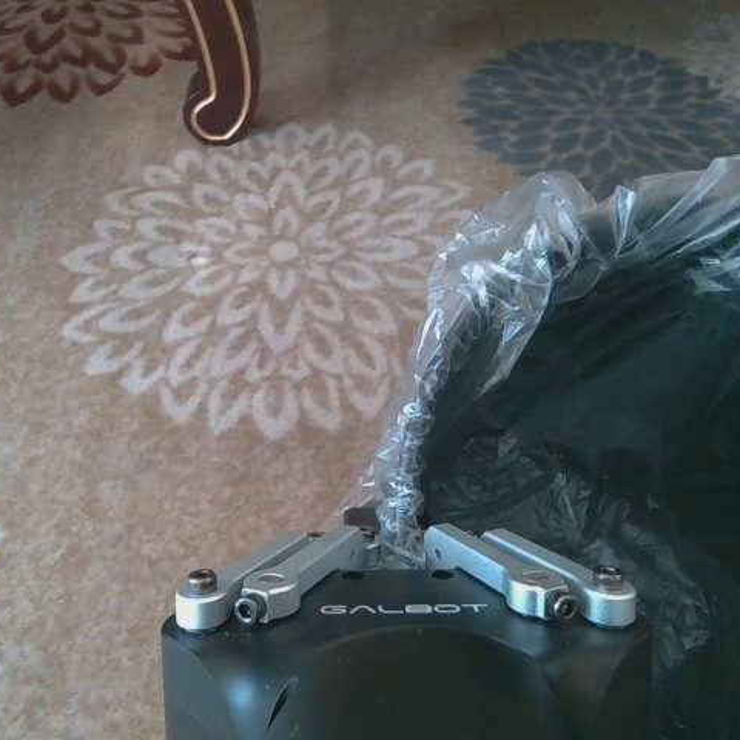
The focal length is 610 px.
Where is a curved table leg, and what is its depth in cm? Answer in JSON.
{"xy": [221, 99], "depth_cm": 69.8}
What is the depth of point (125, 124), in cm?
76.3
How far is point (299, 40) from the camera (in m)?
0.880
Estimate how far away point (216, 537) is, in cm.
46.9
